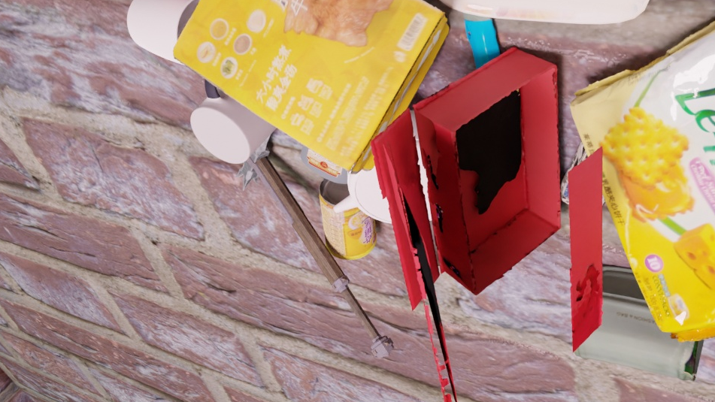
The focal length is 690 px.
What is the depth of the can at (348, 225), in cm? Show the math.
Opposite edges: (343, 184), (353, 260)
Real size ≈ 9.6 cm
Size in the image = √((353 − 343)² + (260 − 184)²) = 77 px
Distance from the camera = focal length × real size / size in the image = 690 × 9.6 / 77 = 86.0 cm
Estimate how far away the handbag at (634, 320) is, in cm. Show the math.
Opposite edges: (576, 350), (695, 377)
Real size ≈ 12.8 cm
Size in the image = √((695 − 576)² + (377 − 350)²) = 122 px
Distance from the camera = focal length × real size / size in the image = 690 × 12.8 / 122 = 72.4 cm
